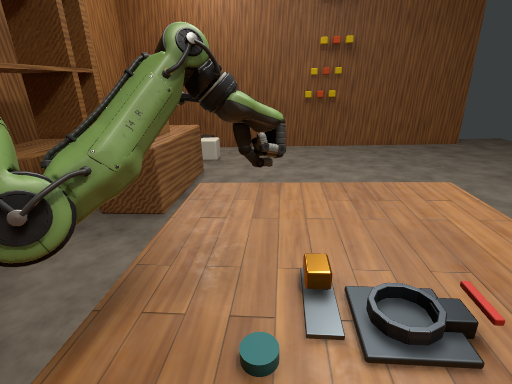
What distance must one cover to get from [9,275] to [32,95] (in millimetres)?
1946

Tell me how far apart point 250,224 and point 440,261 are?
0.471m

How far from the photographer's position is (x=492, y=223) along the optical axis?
2.661 ft

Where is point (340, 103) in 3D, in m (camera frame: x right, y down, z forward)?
(1.618, -1.694, 5.678)

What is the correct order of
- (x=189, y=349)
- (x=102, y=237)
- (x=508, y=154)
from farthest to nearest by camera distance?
(x=508, y=154) → (x=102, y=237) → (x=189, y=349)

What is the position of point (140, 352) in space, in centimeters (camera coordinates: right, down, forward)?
(-17.7, 24.6, 45.4)

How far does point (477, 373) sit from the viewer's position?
1.326 feet

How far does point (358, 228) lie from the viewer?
80.9cm

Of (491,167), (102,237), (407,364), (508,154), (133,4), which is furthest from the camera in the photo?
(133,4)

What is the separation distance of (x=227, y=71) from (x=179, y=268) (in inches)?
220.07

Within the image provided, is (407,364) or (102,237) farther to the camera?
(102,237)

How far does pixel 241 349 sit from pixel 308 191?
2.417 feet

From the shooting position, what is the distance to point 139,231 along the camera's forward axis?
2.696 m

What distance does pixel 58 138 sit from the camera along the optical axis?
321.5 cm

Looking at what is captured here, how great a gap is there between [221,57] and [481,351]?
592.6 centimetres

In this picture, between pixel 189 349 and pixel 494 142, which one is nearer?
pixel 189 349

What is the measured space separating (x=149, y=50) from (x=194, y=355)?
628.9cm

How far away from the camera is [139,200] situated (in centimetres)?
298.4

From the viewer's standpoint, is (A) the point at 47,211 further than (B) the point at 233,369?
No

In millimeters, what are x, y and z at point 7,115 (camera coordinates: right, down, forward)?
(-2774, -854, 3311)

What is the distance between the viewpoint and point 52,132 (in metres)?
3.198

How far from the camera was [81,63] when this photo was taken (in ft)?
10.697

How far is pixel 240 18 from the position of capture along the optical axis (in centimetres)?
533.1
